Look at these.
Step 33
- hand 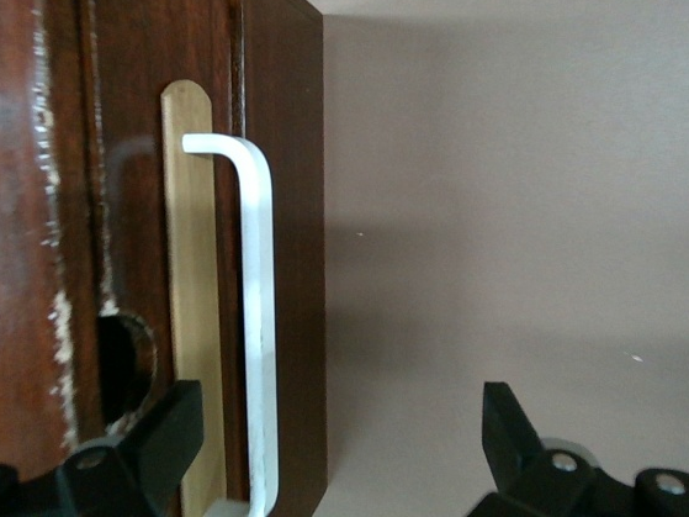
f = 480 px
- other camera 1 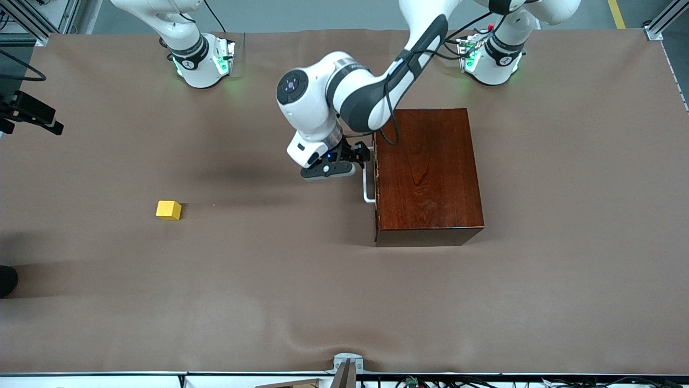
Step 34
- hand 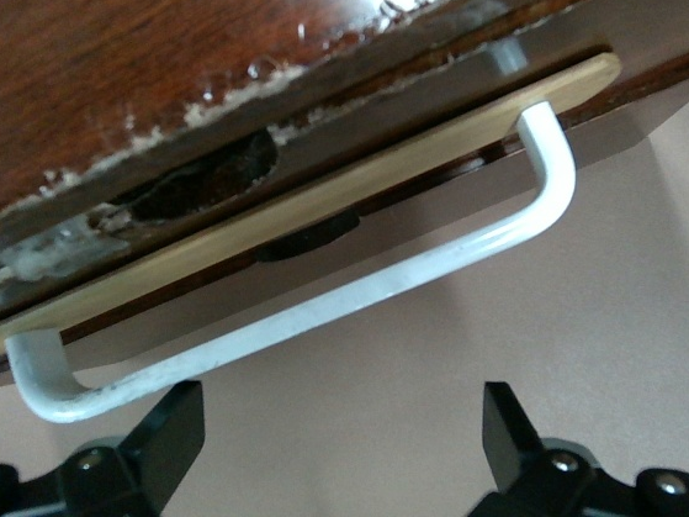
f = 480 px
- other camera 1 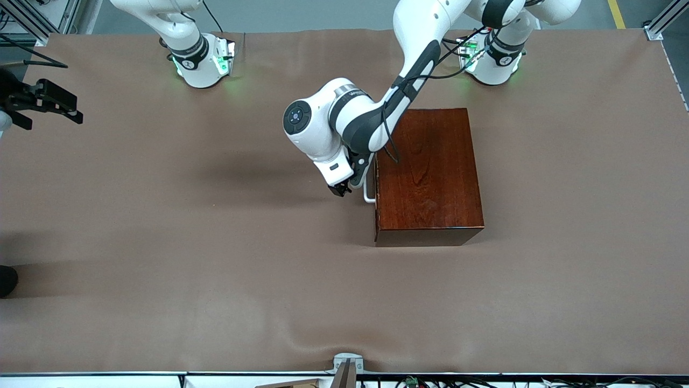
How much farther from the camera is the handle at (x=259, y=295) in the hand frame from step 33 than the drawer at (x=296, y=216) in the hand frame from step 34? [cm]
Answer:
4.9 cm
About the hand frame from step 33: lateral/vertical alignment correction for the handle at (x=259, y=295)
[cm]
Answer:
3.3 cm left; 3.4 cm up
